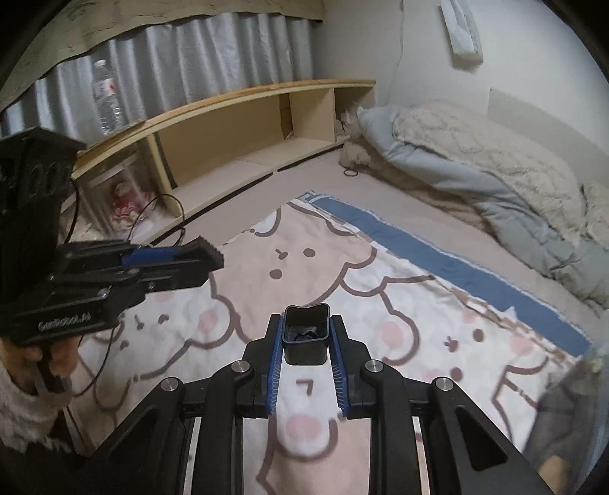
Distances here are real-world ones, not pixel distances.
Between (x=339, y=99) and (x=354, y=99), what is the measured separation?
92mm

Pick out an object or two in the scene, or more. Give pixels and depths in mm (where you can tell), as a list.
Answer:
- wooden shelf (244, 126): 821 mm
- clear water bottle (107, 99)
- black square cup (306, 335): 110 mm
- fuzzy white sleeve (19, 407)

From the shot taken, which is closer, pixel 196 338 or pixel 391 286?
pixel 196 338

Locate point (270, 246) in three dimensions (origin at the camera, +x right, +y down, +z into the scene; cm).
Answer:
(-7.5, -3.4, 49.6)

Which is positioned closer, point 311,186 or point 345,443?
point 345,443

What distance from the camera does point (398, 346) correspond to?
326 millimetres

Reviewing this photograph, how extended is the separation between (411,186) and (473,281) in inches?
14.89

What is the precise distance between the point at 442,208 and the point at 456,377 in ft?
1.624

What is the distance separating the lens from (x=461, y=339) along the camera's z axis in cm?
30.9

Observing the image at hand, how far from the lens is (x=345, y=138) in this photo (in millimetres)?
937

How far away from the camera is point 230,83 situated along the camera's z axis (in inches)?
27.21

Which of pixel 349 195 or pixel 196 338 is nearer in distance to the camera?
pixel 196 338

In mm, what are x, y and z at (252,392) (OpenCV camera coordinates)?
(-17, 43, 67)

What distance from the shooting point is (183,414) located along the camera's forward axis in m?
0.057

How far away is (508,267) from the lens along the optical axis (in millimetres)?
421

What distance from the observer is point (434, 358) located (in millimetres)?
299

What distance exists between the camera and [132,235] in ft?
1.715

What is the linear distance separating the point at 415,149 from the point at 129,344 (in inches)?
32.93
